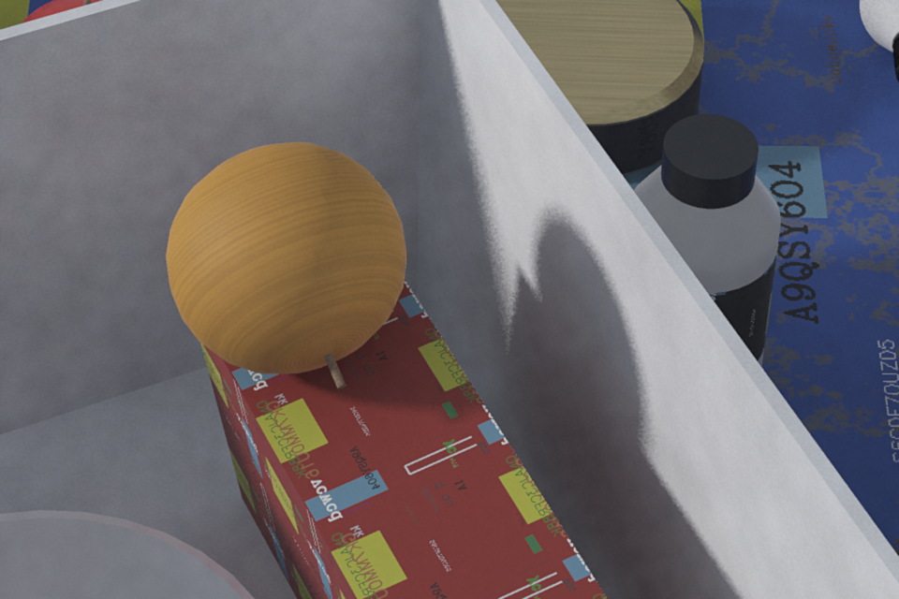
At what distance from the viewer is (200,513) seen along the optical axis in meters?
0.976

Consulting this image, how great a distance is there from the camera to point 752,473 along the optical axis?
0.813 m

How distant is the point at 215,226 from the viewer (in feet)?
2.748

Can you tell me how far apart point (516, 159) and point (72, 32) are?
0.137m

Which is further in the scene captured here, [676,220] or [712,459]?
[676,220]

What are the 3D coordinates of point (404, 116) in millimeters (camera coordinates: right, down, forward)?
(-15, -59, 978)

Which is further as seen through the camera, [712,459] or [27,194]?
[27,194]

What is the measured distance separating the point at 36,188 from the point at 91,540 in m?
0.109

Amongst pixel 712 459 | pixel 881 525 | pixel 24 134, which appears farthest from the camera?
pixel 881 525

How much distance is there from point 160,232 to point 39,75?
3.42 inches

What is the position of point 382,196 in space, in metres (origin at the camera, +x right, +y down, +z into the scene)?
(-0.019, -0.029, 0.855)

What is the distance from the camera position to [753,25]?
1.148 meters

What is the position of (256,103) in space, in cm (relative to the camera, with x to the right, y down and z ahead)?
(-6.0, -6.1, 94.5)

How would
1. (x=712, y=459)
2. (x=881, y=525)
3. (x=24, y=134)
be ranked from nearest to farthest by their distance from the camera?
(x=712, y=459), (x=24, y=134), (x=881, y=525)

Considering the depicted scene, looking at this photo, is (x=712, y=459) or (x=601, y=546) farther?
(x=601, y=546)

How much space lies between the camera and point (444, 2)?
3.036 ft

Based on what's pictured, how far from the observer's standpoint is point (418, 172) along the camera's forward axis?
1.000 metres

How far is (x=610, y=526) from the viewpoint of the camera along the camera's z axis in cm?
93.2

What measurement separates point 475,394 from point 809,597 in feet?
0.400

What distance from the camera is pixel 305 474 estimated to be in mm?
858

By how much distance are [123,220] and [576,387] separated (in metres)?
0.154

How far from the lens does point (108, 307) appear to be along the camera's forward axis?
3.210 feet

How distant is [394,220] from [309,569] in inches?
4.46
